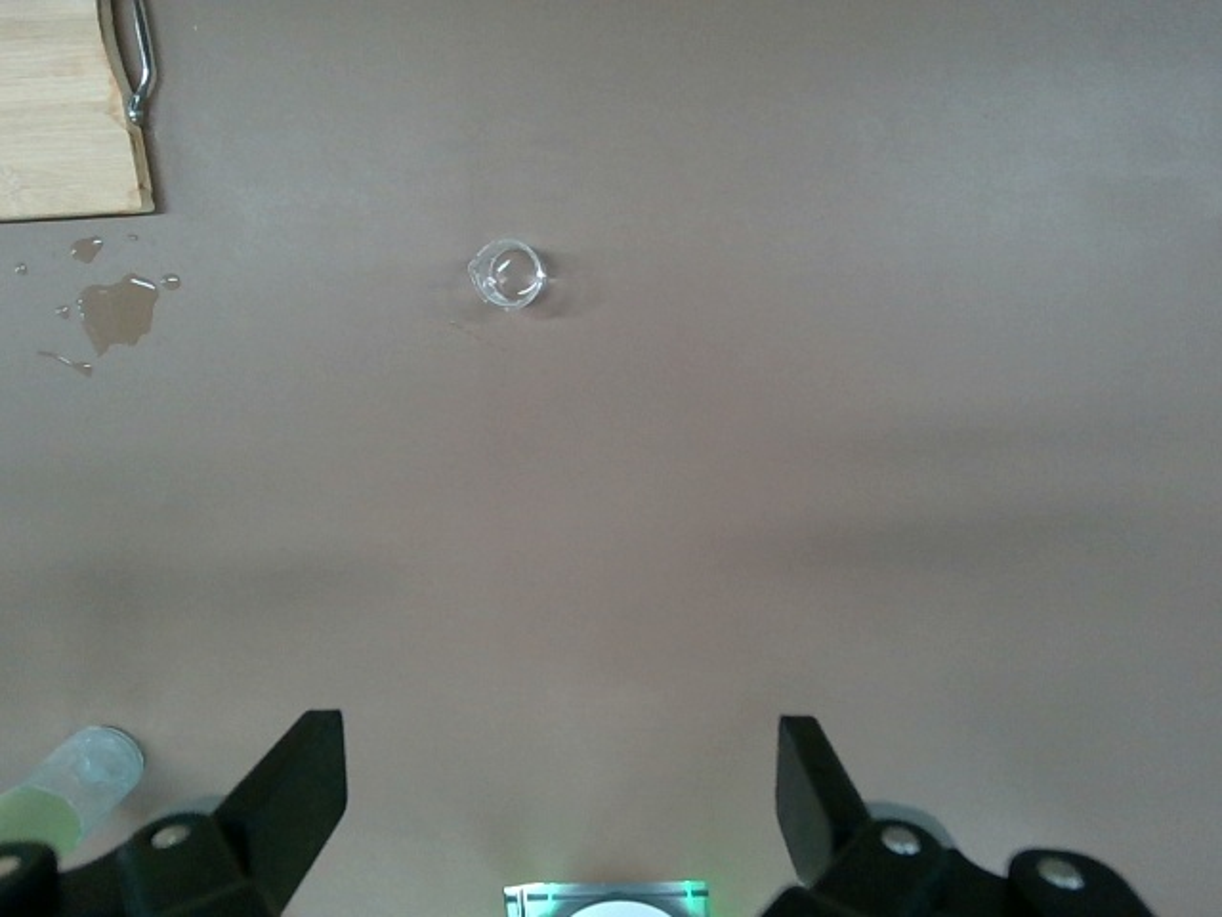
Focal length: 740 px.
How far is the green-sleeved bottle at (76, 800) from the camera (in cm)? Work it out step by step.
Physical size: about 7.3 cm
Edge pixels: (43, 761), (97, 826)
Size in pixels = sqrt((97 - 43)^2 + (826 - 761)^2) = 85 px
Distance from the camera = focal length * physical size / size in pixels = 740 * 7.3 / 85 = 63.6 cm
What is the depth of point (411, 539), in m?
0.62
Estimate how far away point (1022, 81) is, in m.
0.54
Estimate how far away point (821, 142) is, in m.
0.55
